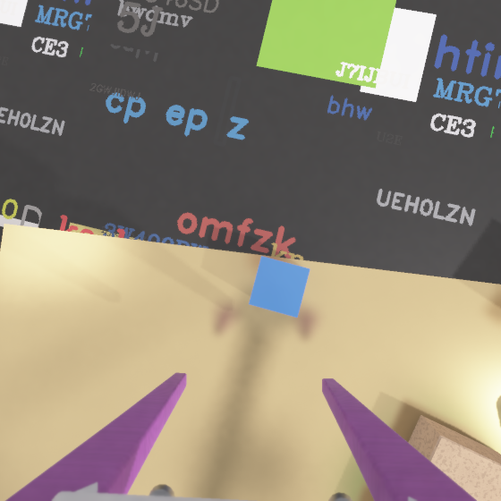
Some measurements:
My fingers vs the block at column 279, row 286: how far apart, left to right? (in centimetres)
1.5 centimetres to the right, more or less.

Advance the TCP 10 centimetres along its approach direction: would it remain short of pixel column 35, row 172? Reply YES or NO.
NO.

L/R offset to pixel column 143, row 250 from the tips? (in centimetres)
Best guess: 7.8 centimetres to the left.

Calculate the tool-frame translation, excluding approach, that aligns the gripper with pixel column 159, row 60. (in centimetres)
Slide 6.8 centimetres to the left and 20.5 centimetres up.

How far must I translate sideways so my jaws align with pixel column 35, row 172? (in centimetres)
I'd say 16.0 centimetres to the left.

Find how much the block at column 279, row 286 is above or below the end effector axis, per the wrist camera. (in centimetres)
A correction of 4.7 centimetres up.

